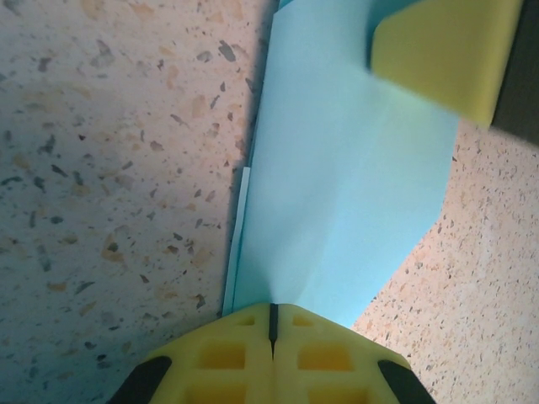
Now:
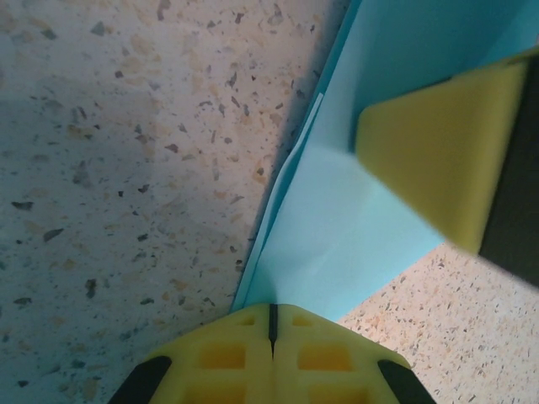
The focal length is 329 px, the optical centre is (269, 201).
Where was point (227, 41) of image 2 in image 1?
[31, 97]
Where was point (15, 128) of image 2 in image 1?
out of view
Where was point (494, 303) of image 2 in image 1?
[439, 320]
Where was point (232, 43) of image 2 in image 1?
[40, 98]
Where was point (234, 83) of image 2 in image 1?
[53, 148]
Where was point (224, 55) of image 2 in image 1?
[29, 115]
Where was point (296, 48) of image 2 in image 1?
[140, 91]
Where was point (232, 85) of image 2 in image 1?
[49, 151]
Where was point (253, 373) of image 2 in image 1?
on the gripper
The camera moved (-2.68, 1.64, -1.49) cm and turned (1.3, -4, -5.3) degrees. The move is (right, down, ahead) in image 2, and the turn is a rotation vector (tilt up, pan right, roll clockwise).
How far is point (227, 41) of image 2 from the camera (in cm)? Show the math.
Same point in image 1: (31, 97)
Lens distortion: small
With the camera's turn undone = (31, 97) rotated by (-1.3, 4, 5.3) degrees = (75, 90)
Shift in x = 75 - 227 = -152 px
Pixels from centre = 75 - 269 = -194 px
Depth = (focal length * move right - pixels from centre * move ahead) / shift = (329 * (-2.68) - (-194) * (-1.49)) / (-152) = (-881.72 - 289.06) / (-152) = -1170.78 / (-152) = 7.7 cm
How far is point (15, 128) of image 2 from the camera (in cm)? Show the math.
Same point in image 1: out of view, so can't triangulate
Depth by eye: about 6.0 cm
